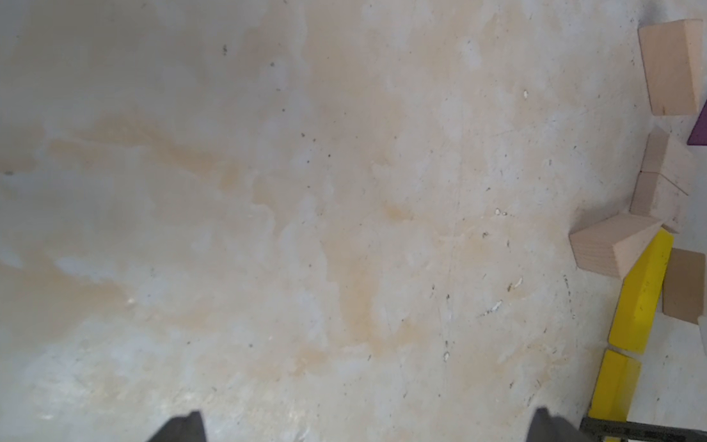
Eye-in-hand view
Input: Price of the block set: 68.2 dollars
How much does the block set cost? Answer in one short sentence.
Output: The block set costs 68.2 dollars.
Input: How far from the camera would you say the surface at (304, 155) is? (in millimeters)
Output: 172 mm
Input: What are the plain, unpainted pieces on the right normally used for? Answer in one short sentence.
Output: They look like toy blocks, which are normally used for building and stacking.
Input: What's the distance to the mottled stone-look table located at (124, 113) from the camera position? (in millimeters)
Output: 135 mm
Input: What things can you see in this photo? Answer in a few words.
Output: Plain wooden blocks, yellow blocks, part of a purple piece, a mottled surface
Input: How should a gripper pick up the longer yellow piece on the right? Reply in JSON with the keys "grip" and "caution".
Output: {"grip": "close the jaws across its narrow width, near the middle", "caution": "avoid knocking the pieces touching or close to it"}
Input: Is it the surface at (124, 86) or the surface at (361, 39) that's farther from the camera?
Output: the surface at (361, 39)
